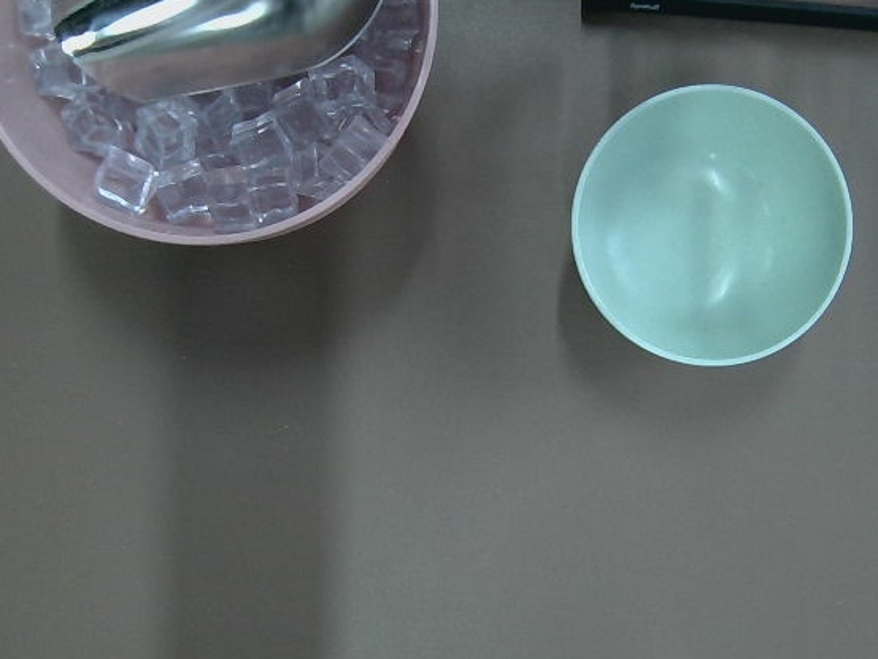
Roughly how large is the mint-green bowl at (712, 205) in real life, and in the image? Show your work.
True size ≈ 13.5 cm
Edges: (712, 84), (712, 364)
Size in the image = 364 - 84 = 280 px
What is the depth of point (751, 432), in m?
0.409
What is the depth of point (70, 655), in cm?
39.9
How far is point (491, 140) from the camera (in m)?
0.408
